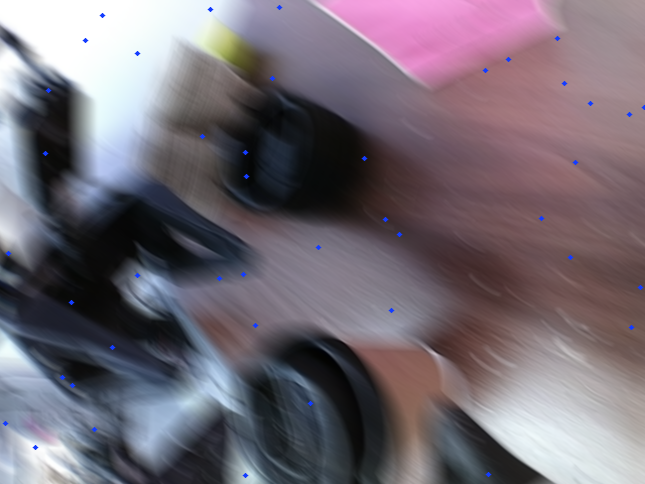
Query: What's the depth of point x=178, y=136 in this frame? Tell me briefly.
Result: 347 mm.
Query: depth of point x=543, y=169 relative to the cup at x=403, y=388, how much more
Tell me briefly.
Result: 24 mm more distance.
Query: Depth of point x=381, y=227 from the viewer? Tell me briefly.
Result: Roughly 240 mm.
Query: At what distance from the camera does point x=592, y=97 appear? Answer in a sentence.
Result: I'd estimate 139 mm.
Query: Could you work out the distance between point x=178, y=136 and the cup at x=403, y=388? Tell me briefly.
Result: ~342 mm
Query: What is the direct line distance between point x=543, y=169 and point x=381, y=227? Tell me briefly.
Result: Approximately 118 mm.
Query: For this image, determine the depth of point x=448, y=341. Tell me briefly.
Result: 191 mm or so.
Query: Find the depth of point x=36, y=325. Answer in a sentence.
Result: Point x=36, y=325 sits about 99 mm away.
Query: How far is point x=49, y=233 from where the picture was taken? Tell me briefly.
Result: Roughly 143 mm.
